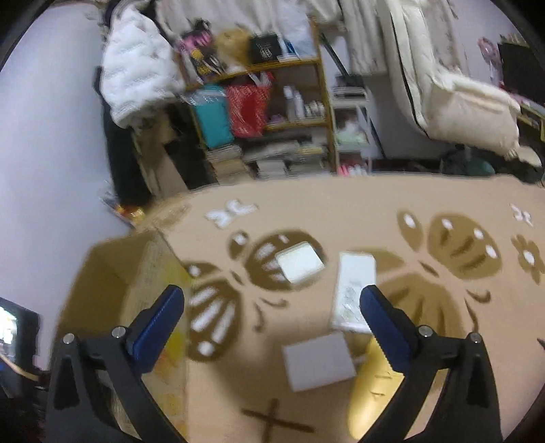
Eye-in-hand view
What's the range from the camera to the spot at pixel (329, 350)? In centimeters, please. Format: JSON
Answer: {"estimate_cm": 17.5}
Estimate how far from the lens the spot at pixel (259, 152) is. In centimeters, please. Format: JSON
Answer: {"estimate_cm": 108.7}
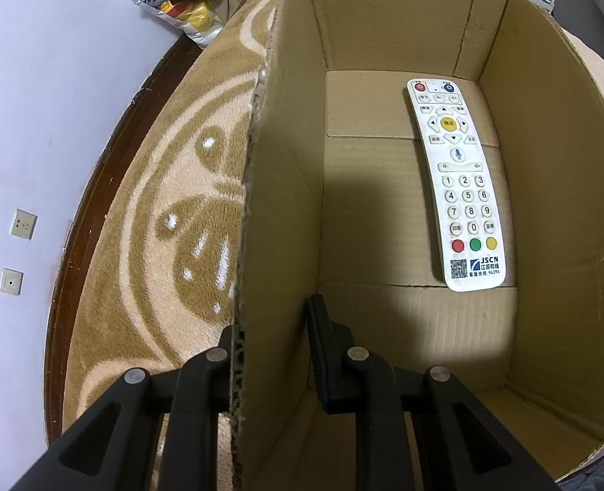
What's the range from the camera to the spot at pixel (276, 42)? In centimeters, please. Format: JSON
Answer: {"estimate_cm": 7.4}
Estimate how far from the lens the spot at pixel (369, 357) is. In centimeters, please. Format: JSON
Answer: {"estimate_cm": 7.8}
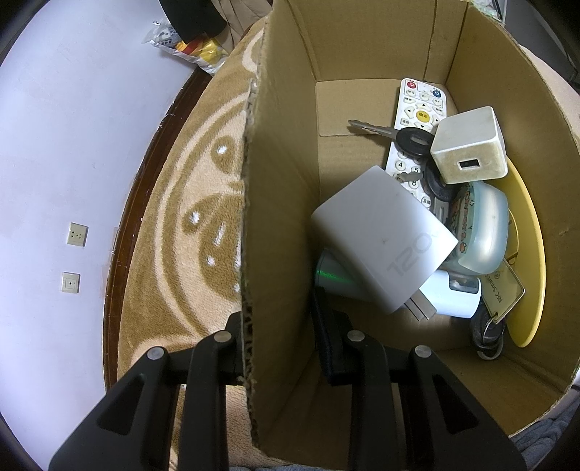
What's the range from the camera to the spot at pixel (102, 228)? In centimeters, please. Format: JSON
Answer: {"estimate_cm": 72.1}
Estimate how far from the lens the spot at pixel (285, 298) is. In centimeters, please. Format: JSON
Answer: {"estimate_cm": 8.5}
